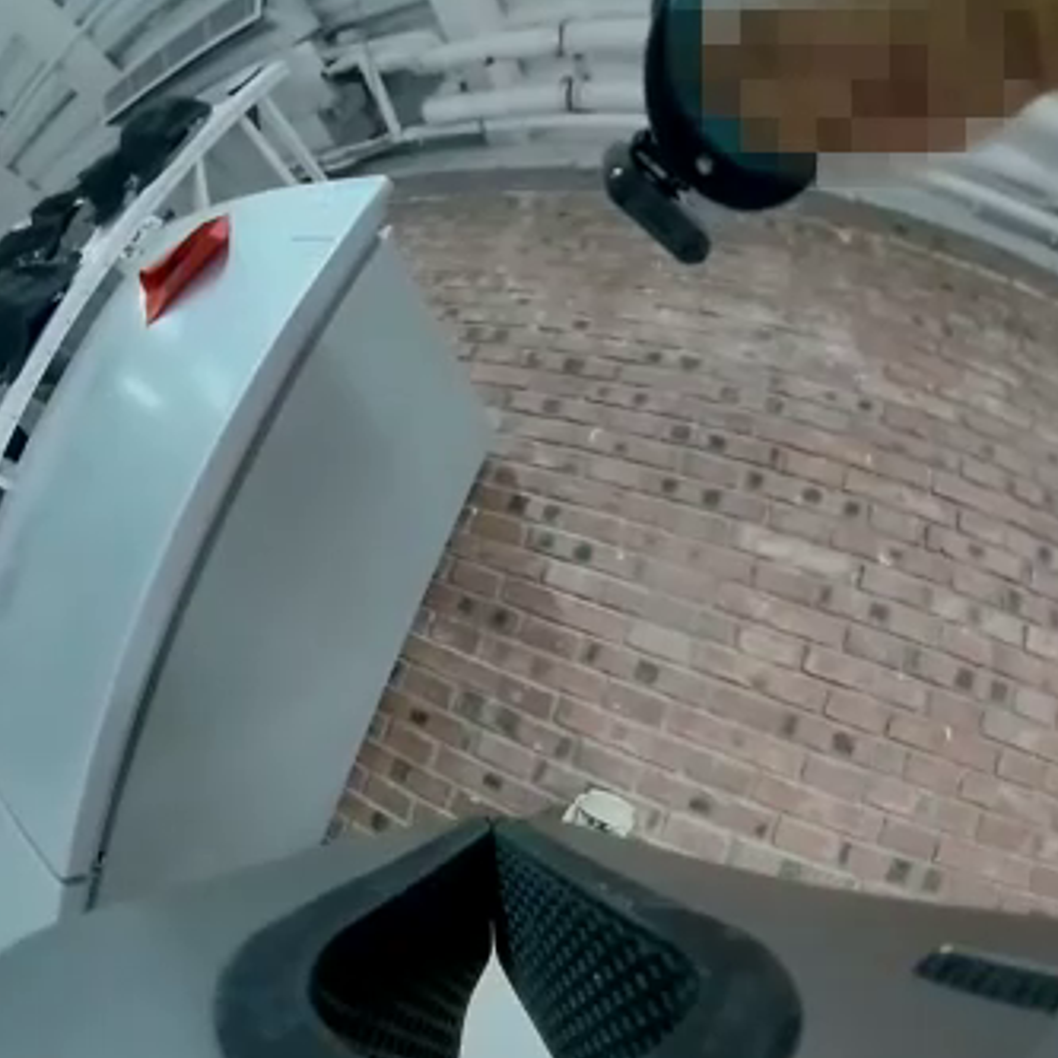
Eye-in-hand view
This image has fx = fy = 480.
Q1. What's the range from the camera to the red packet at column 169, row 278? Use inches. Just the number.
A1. 19.2

